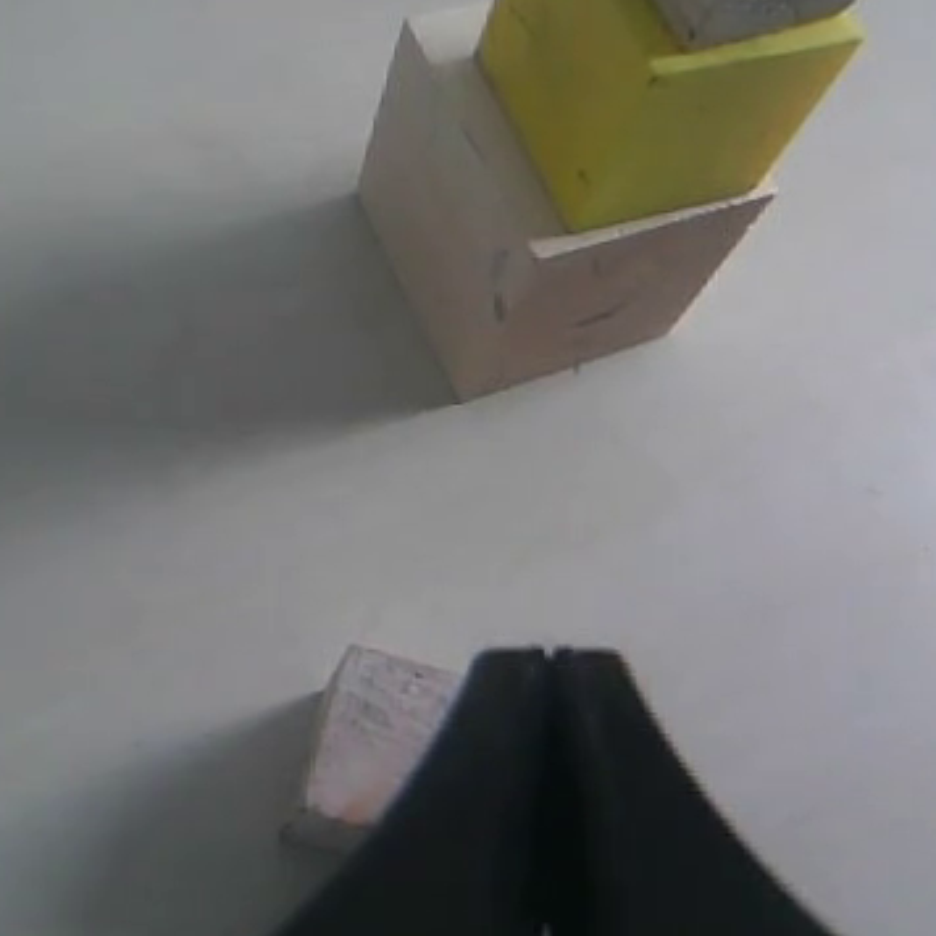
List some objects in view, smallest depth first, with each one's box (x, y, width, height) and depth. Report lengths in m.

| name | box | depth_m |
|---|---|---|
| gray wooden block | [284, 647, 179, 202] | 0.299 |
| beige wooden block | [360, 5, 416, 395] | 0.344 |

